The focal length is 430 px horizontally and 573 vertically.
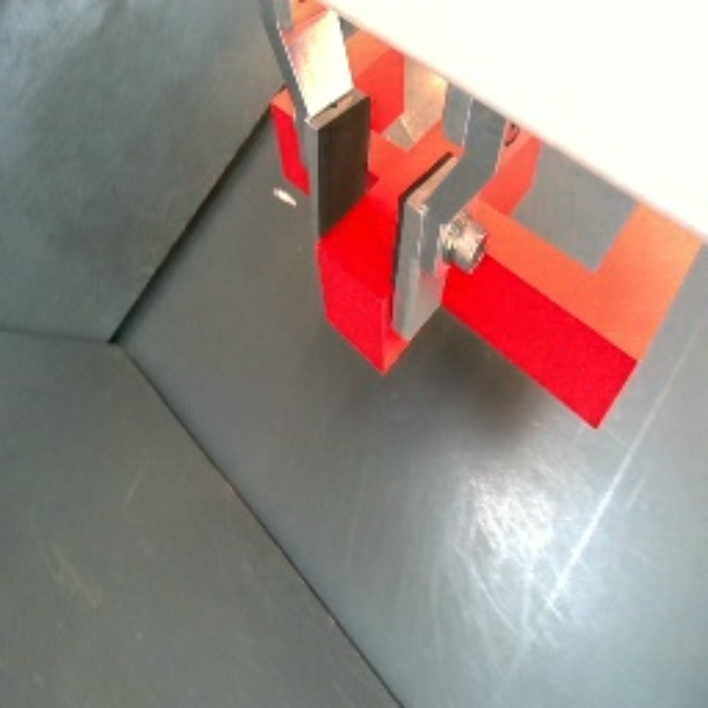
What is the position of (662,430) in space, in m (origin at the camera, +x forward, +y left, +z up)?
(0.211, -0.156, -0.027)

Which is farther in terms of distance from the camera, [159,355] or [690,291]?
[159,355]

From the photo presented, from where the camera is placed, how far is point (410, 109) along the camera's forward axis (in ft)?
0.873

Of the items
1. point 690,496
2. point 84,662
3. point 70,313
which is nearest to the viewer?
point 84,662

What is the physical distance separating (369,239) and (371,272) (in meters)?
0.013

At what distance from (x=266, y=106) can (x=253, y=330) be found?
0.371ft

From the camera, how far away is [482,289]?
6.33 inches

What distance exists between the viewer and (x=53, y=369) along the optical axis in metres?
0.239

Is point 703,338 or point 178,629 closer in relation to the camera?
point 178,629

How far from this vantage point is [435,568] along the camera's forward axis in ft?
0.712

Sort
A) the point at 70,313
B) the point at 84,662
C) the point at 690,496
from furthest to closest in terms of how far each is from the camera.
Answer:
the point at 70,313 → the point at 690,496 → the point at 84,662

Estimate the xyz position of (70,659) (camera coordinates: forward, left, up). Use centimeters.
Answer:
(16.3, 10.5, -8.7)

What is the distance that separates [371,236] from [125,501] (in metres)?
0.153

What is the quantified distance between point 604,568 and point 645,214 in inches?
4.93

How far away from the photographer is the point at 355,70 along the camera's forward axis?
0.212 m

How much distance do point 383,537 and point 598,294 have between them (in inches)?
5.34

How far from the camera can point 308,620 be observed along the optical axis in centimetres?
20.8

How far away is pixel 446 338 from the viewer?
0.784 ft

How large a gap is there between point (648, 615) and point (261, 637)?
178mm

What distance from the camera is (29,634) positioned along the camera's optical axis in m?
0.163

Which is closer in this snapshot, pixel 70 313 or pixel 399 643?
pixel 399 643

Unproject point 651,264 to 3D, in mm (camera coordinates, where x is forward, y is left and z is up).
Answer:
(145, -103, 24)

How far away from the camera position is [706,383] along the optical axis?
0.212 m
